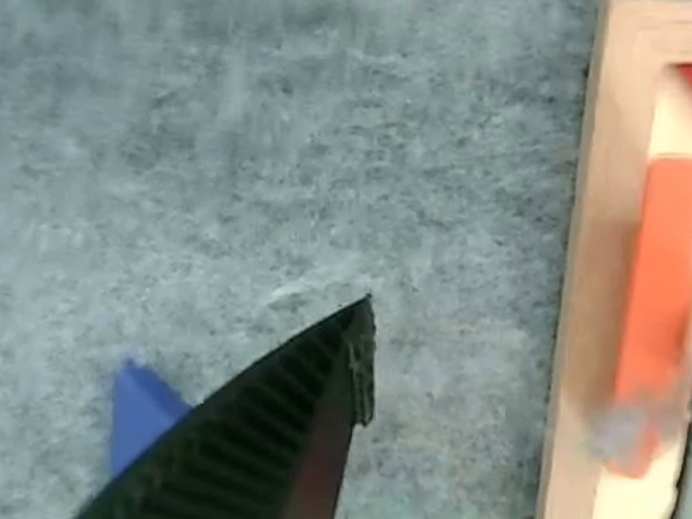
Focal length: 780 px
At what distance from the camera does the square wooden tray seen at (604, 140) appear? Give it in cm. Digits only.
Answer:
12.4
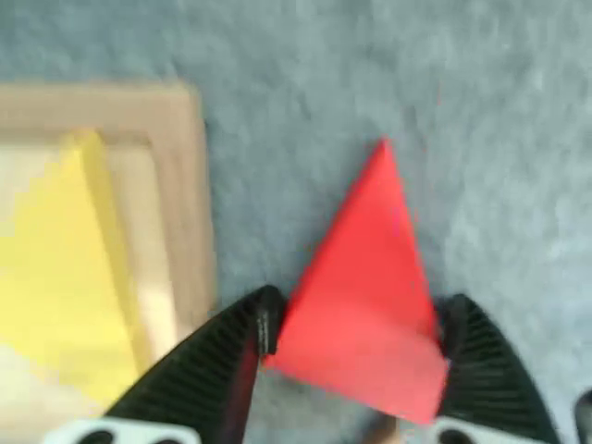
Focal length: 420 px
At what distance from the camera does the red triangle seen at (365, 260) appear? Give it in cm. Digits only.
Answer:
9.9
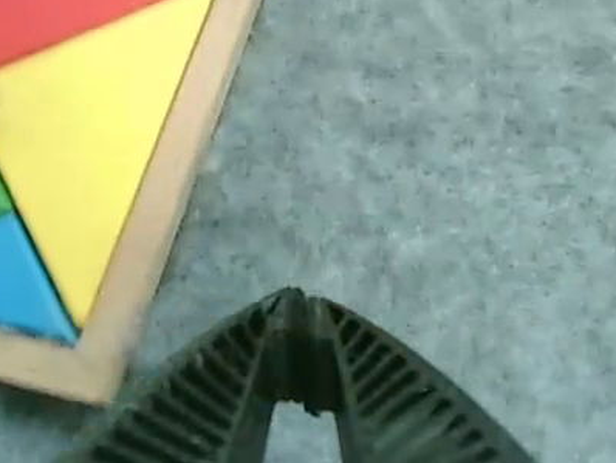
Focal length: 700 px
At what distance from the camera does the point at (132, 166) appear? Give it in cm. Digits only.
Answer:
16.4
